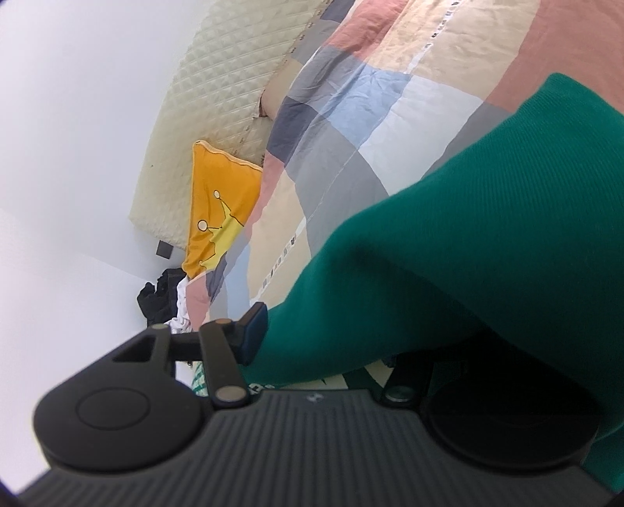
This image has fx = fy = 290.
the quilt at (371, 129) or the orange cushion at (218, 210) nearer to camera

the quilt

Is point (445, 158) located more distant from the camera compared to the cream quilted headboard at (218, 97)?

No

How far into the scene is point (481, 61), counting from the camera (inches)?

Depth: 11.0 in.

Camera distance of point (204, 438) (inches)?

It's 1.6 in away.

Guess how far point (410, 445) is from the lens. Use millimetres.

It's about 42 mm away.

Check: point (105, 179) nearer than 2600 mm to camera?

Yes

